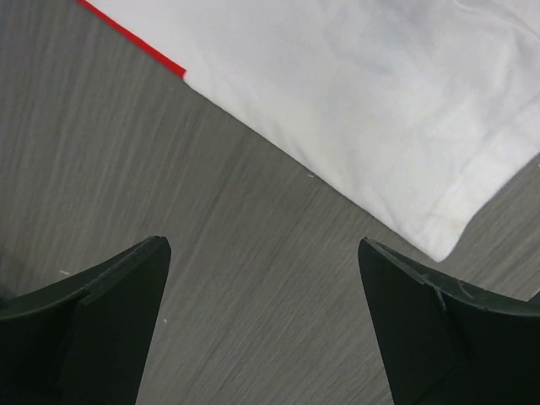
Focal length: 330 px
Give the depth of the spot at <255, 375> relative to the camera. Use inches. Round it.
12 in
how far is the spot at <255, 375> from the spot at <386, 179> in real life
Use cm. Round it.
22 cm
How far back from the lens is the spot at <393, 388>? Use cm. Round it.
11 cm
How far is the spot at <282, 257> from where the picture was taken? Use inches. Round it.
11 in
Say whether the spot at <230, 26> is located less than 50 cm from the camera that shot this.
yes
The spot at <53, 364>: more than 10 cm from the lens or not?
no
